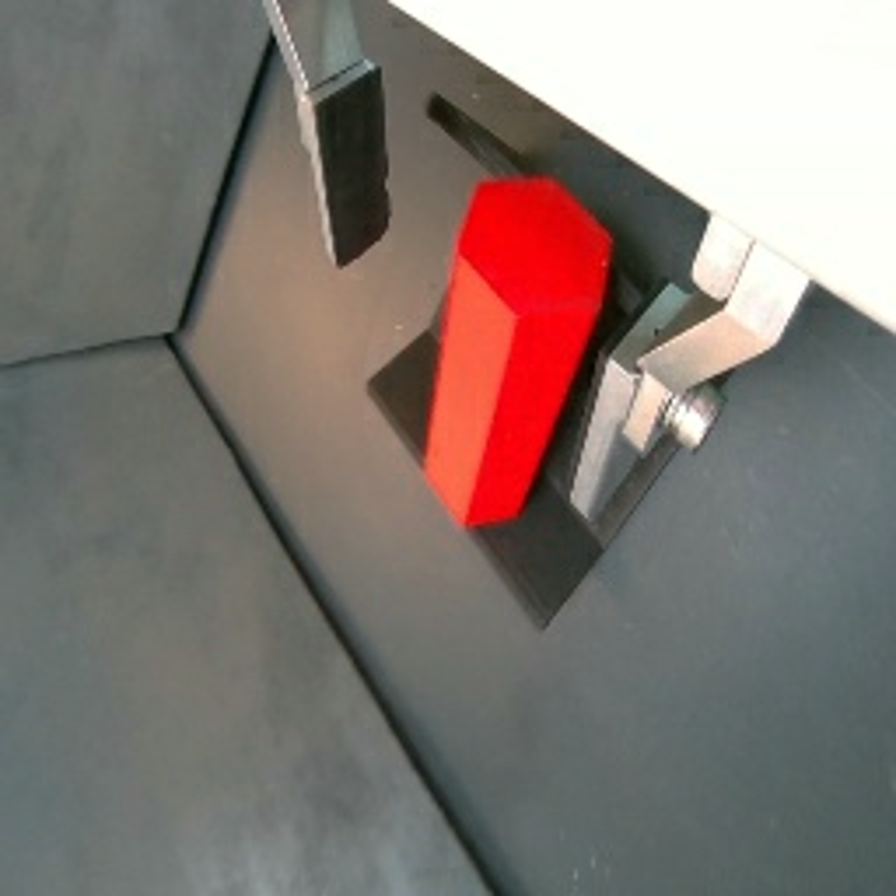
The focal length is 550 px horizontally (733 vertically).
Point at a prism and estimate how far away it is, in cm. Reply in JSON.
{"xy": [509, 341], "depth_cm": 16.0}
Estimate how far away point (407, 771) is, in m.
0.305
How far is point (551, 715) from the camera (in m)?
0.270
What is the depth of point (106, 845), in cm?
29.4
